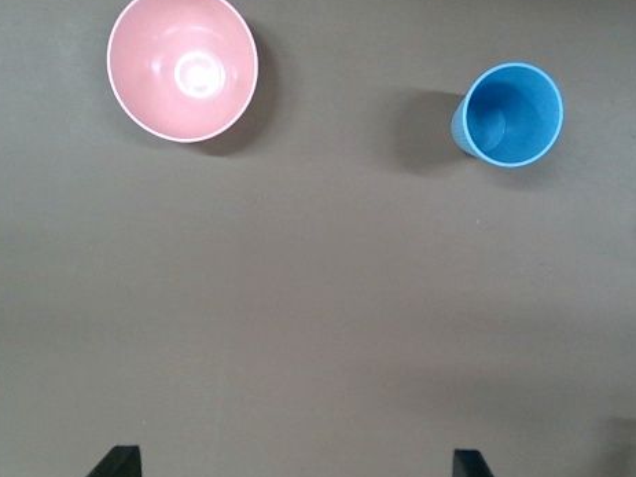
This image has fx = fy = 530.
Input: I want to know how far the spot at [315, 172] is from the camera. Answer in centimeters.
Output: 55.0
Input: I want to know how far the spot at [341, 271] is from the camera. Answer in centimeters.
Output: 56.1
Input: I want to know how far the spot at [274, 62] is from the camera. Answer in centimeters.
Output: 53.9
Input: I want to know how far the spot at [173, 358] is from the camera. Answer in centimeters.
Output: 57.8
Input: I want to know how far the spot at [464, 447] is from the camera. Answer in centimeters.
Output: 58.1
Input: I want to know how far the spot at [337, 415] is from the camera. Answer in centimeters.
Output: 58.1
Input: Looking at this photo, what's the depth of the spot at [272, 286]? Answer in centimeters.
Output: 56.5
